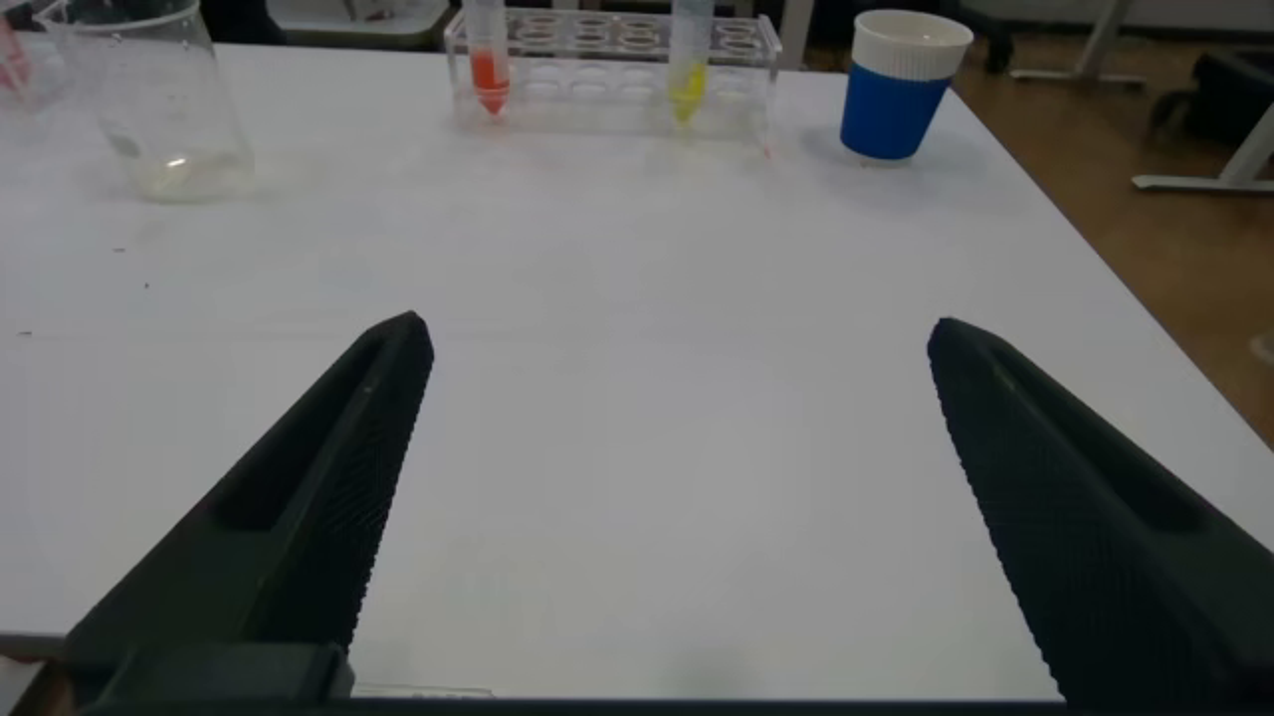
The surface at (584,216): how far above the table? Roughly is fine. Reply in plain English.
It's 0 centimeters up.
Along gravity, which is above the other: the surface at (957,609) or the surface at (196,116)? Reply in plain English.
The surface at (196,116) is higher.
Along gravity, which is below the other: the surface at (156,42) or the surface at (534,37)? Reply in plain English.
It's the surface at (534,37).
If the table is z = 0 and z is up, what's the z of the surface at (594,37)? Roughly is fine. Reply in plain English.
Its height is 6 centimeters.
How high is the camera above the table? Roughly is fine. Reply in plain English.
It's 22 centimeters up.
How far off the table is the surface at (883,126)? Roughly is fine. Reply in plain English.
Its height is 3 centimeters.
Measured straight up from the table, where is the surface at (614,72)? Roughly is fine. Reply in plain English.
It's 3 centimeters up.
